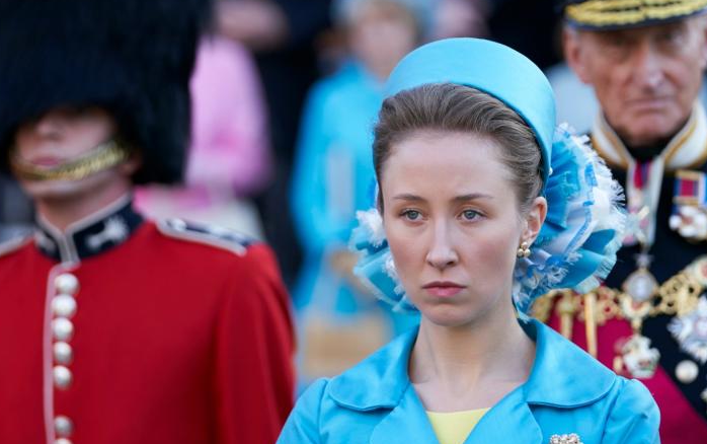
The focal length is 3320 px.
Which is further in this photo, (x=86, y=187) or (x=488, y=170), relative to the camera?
(x=86, y=187)

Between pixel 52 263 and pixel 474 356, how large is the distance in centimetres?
242

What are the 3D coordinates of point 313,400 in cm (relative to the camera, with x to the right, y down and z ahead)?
(-8, 34, 625)

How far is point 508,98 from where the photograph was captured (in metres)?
6.03

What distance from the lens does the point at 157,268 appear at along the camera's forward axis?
8225mm

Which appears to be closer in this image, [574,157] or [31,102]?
[574,157]

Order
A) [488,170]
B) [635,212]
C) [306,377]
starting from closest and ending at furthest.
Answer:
[488,170] < [635,212] < [306,377]

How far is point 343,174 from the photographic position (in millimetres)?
14453

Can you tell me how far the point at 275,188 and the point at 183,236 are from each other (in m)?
8.39

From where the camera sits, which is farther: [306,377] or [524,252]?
[306,377]

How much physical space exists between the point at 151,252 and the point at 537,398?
2.50 metres

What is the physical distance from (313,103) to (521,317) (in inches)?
346

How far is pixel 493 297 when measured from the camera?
6.00 m

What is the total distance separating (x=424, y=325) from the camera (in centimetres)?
631

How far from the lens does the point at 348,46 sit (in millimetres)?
15235

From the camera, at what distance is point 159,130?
28.2 ft

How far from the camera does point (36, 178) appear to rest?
26.6 ft

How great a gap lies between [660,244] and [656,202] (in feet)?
0.35

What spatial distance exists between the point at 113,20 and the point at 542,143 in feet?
8.77

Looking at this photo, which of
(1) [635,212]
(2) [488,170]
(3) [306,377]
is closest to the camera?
(2) [488,170]

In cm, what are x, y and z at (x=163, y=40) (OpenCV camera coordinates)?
(-50, -48, 869)

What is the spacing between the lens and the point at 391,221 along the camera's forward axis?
19.7 ft

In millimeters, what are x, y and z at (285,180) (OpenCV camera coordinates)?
(-346, -208, 16796)
